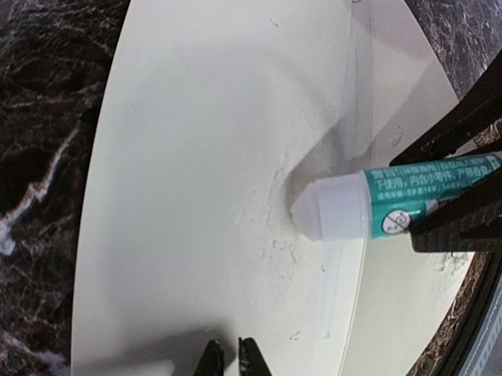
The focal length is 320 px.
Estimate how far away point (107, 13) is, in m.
0.084
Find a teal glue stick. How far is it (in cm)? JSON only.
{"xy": [376, 203], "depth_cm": 8.8}
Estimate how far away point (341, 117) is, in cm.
12.2
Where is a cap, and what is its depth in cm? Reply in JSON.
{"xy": [331, 211], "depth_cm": 9.3}
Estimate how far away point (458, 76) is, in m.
0.187
